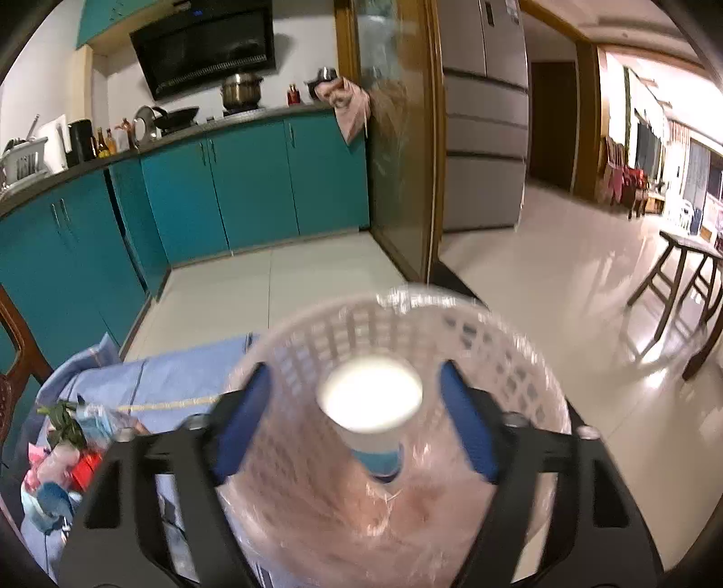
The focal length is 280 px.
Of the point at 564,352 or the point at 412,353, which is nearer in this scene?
the point at 412,353

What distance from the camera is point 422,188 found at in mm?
884

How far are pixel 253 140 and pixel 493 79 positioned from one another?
1379mm

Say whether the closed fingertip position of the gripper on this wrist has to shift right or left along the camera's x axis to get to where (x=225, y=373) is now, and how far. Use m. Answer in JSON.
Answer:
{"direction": "left", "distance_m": 0.145}

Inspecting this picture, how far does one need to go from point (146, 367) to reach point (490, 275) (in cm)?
130.5

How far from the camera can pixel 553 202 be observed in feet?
7.564

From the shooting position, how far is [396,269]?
4.236ft

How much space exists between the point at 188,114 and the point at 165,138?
274mm

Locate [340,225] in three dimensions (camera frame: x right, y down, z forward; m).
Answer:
(-0.101, -0.395, 1.580)

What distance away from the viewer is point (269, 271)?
1.343 meters

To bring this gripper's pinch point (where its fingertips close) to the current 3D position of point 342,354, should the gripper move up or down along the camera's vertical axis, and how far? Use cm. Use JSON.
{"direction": "down", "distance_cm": 2.7}

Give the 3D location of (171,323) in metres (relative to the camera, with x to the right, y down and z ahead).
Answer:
(-0.825, 0.132, 1.033)

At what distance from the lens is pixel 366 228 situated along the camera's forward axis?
65.47 inches

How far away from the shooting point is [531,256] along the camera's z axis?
1.359 m

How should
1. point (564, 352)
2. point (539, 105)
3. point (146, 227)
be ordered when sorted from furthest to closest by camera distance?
point (539, 105) → point (146, 227) → point (564, 352)

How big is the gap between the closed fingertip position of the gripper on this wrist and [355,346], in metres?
0.163

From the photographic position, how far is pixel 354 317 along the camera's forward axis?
0.286 metres

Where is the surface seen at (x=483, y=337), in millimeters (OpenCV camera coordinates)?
(128, 45, 261)

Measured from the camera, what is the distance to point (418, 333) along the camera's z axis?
0.296 meters

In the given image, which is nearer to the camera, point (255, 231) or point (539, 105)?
point (255, 231)

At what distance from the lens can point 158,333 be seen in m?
0.980

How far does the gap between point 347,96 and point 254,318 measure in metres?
1.140

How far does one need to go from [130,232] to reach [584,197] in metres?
4.561

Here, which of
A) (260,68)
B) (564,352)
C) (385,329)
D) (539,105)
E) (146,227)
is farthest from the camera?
(539,105)

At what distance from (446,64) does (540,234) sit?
4.122 feet

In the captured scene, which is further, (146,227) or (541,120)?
(541,120)

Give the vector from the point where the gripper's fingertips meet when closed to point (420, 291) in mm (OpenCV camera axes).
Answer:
(65, -38, 159)
